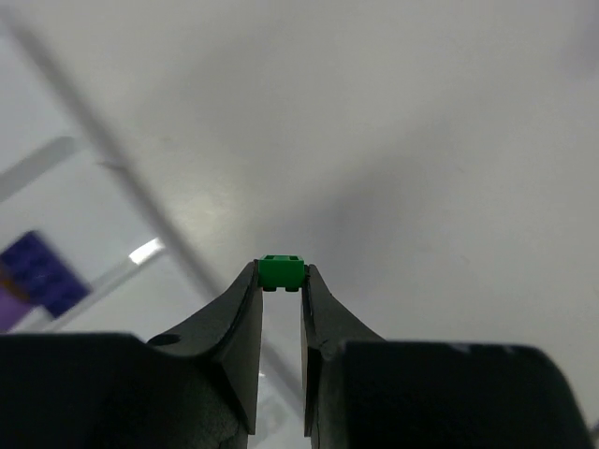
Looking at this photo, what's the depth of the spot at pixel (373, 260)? approx. 12.3 in
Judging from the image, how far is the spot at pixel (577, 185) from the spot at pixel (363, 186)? approx. 8.1 in
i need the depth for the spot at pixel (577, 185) approx. 13.2 in
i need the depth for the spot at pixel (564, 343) approx. 13.3 in
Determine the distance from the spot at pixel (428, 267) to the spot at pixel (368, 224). approx. 2.6 in
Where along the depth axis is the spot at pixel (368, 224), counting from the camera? approx. 12.3 in
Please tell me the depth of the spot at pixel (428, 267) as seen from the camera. approx. 12.6 in
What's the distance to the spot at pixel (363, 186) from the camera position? approx. 12.2 in
